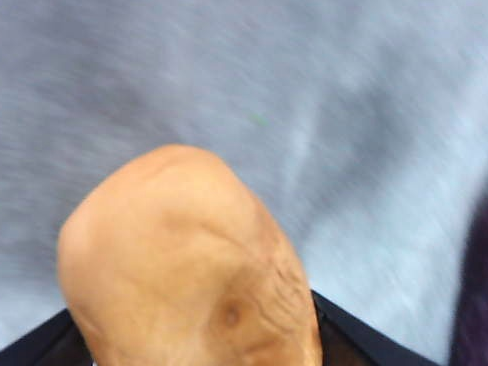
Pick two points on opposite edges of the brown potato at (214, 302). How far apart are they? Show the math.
Real span: about 5.0 cm
Edges: (94, 358), (299, 263)
Apparent span = sqrt((299 - 94)^2 + (358 - 263)^2) = 226 px
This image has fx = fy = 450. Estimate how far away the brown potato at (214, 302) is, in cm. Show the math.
Distance = focal length * real span / apparent span = 450 * 5.0 / 226 = 10.0 cm
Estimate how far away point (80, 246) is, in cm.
9.6
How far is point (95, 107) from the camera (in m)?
0.131
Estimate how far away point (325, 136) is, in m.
0.154
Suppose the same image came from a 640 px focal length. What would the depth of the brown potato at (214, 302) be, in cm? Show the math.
Distance = focal length * real span / apparent span = 640 * 5.0 / 226 = 14.2 cm
